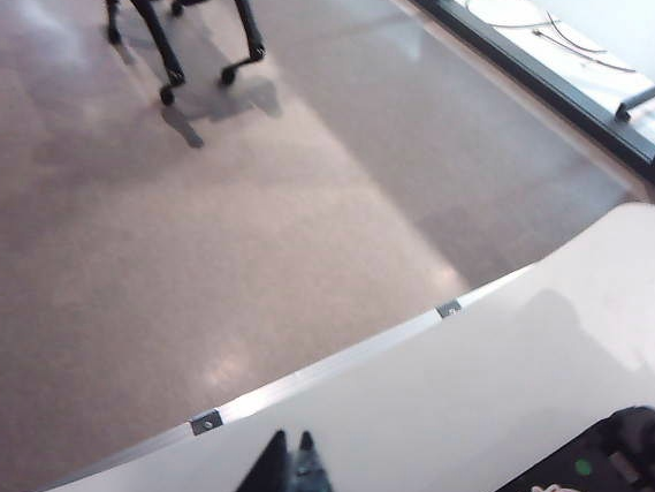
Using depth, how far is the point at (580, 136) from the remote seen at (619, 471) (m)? about 1.54m
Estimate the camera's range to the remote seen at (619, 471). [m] about 0.34m
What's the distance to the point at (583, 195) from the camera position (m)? about 1.50m
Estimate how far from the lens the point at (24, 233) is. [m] about 1.37m
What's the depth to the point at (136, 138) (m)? about 1.60m
